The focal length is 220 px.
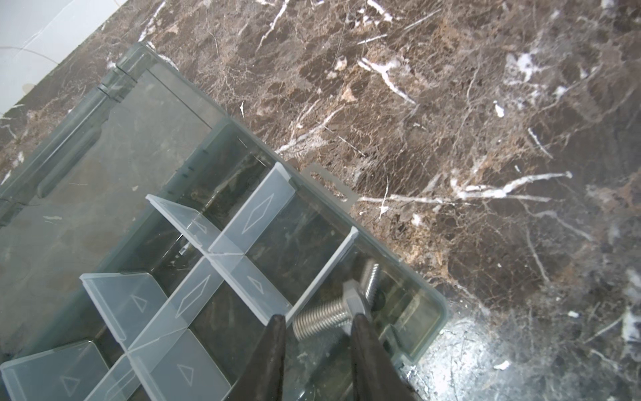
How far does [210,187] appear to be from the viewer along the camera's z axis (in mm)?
208

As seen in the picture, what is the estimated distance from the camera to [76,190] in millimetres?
248

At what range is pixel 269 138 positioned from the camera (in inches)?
8.72

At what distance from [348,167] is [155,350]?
0.619ft

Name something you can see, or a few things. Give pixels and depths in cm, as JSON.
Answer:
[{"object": "silver screw", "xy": [321, 317], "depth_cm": 15.9}]

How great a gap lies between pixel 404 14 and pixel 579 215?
0.727 feet

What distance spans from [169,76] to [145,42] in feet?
0.238

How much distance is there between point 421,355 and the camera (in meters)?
0.120

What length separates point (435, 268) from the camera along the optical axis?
0.561 feet

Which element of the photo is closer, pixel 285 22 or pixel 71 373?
pixel 71 373

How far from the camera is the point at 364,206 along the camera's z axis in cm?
19.1

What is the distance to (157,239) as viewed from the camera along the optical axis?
19.5 centimetres

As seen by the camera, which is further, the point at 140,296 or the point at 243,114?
the point at 243,114

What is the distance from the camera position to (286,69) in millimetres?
237

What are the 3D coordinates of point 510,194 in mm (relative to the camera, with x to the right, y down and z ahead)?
(149, -4, 173)

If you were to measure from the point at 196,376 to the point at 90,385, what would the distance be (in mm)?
94

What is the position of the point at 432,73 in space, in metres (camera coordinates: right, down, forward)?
(0.105, -0.109, 0.207)

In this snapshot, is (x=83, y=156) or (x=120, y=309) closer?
(x=120, y=309)
